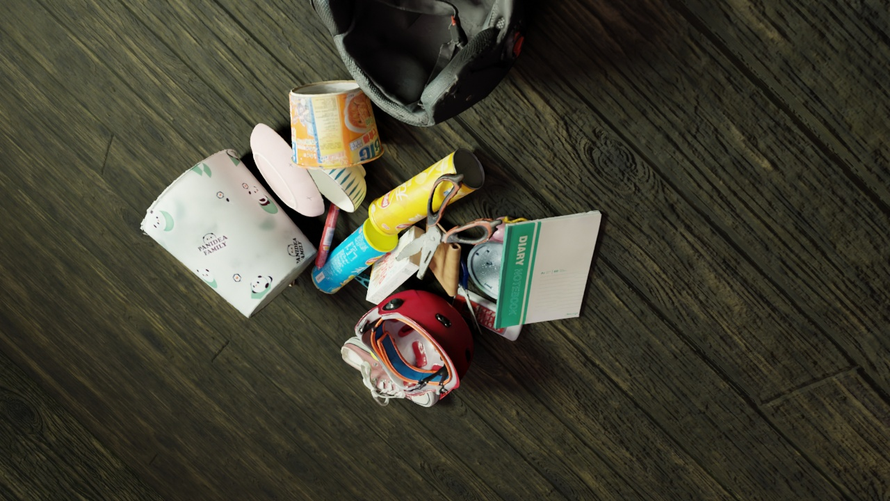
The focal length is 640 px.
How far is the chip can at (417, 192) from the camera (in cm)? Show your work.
Opposite edges: (373, 225), (480, 162)
Actual size parallel to the image plane: about 20.4 cm
Size in the image = sqrt((480 - 373)^2 + (225 - 162)^2) = 124 px
Depth = focal length * actual size / size in the image = 640 * 20.4 / 124 = 105.3 cm
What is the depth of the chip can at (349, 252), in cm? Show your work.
Opposite edges: (318, 289), (381, 232)
Actual size parallel to the image plane: about 16.1 cm
Size in the image = sqrt((381 - 318)^2 + (289 - 232)^2) = 85 px
Depth = focal length * actual size / size in the image = 640 * 16.1 / 85 = 121.2 cm
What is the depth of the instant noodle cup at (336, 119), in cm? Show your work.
Opposite edges: (290, 124), (376, 124)
Actual size parallel to the image plane: about 13.7 cm
Size in the image = 376 - 290 = 86 px
Depth = focal length * actual size / size in the image = 640 * 13.7 / 86 = 102.0 cm
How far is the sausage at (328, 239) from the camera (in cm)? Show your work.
Opposite edges: (335, 204), (318, 269)
Actual size parallel to the image plane: about 12.5 cm
Size in the image = sqrt((335 - 318)^2 + (269 - 204)^2) = 67 px
Depth = focal length * actual size / size in the image = 640 * 12.5 / 67 = 119.4 cm
